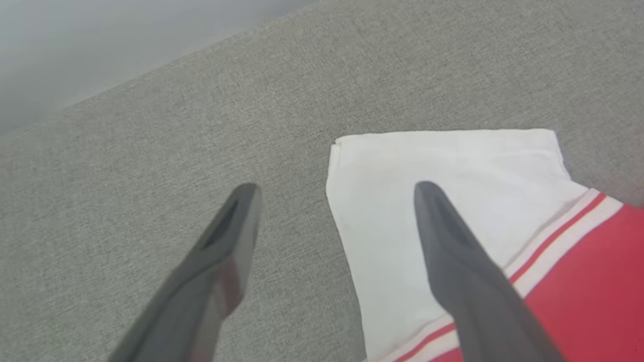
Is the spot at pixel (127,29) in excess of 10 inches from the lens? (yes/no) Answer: yes
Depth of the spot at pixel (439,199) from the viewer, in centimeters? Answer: It's 9 centimeters away.
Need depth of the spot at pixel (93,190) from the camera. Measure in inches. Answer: Estimated at 10 inches.
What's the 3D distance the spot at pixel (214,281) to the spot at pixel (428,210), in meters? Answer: My estimate is 0.05 meters.
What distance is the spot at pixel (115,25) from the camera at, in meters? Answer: Around 0.39 meters.
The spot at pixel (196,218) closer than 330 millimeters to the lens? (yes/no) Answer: yes
